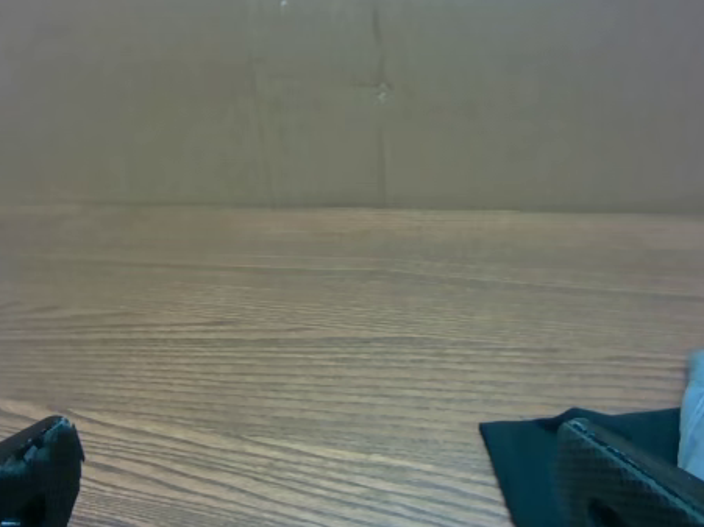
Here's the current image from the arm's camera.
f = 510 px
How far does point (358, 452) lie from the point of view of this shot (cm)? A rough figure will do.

It's 31 centimetres away.

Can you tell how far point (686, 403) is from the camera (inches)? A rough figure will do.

Roughly 13 inches.

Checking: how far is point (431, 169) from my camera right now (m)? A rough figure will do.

That's 0.61 metres.

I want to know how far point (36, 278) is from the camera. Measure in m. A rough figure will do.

0.53 metres or so.

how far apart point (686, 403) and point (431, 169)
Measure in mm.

Best guess: 370 millimetres.

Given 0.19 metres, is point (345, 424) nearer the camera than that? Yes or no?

no

